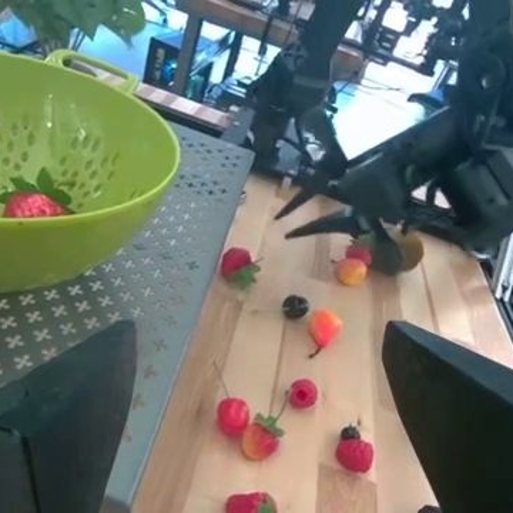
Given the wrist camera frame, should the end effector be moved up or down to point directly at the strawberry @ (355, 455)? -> down
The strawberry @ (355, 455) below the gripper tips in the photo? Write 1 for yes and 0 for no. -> 1
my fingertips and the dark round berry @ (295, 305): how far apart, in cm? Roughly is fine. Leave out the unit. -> 35
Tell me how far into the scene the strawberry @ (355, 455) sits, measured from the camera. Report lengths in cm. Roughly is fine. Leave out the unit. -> 34
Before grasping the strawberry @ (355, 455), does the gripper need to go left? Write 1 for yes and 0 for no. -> 0
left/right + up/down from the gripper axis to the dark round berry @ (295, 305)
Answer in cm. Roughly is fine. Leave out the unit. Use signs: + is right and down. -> [6, 14]
